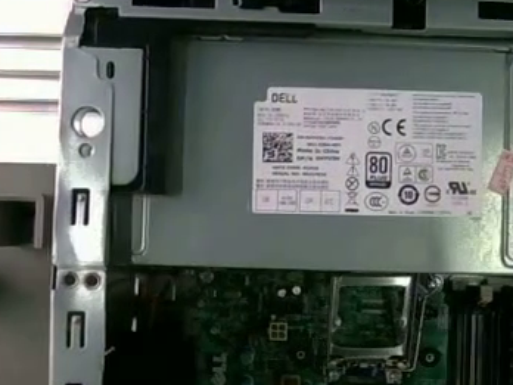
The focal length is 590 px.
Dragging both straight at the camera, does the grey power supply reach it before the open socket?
Yes.
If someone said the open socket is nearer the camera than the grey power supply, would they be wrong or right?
Wrong.
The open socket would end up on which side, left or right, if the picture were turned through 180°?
Left.
